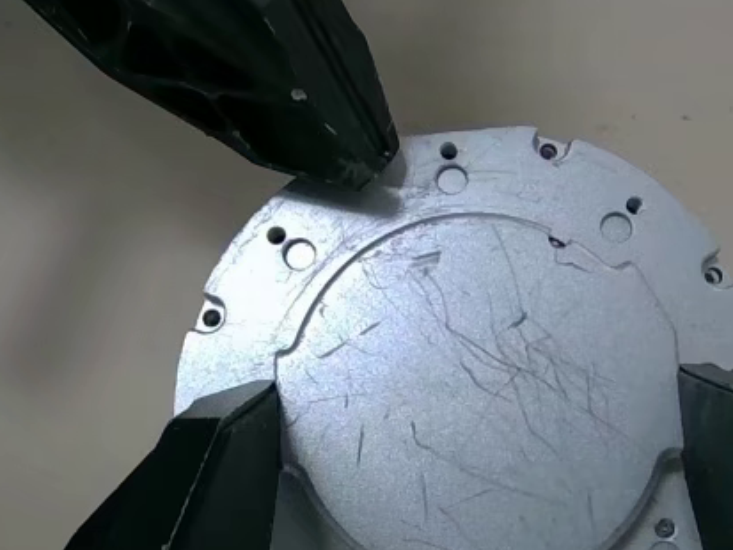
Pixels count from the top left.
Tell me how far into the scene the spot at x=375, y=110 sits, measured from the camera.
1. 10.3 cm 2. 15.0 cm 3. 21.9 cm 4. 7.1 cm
1
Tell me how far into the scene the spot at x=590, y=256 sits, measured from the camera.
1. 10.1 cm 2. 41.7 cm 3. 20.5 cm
1
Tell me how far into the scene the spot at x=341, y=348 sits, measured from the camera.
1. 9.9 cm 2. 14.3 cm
1
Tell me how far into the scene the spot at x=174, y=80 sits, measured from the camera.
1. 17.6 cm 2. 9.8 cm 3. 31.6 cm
2
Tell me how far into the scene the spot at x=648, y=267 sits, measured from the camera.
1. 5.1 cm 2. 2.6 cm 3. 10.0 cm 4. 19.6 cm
3
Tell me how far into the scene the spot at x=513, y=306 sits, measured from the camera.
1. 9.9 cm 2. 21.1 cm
1
